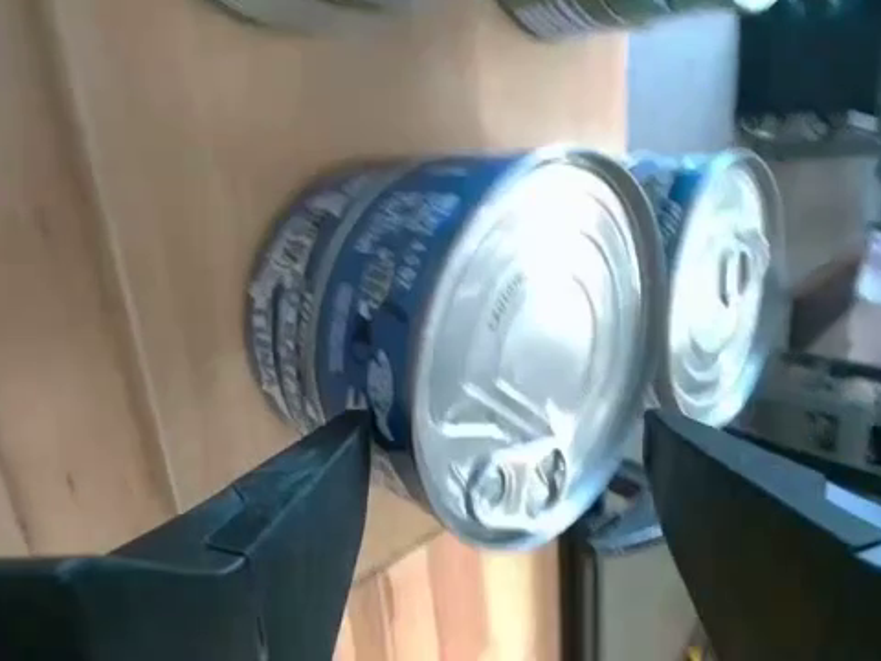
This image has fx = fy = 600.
Query: Straight-line distance, gripper fingertips to the tin at (711, 191)?
Result: roughly 0.101 metres
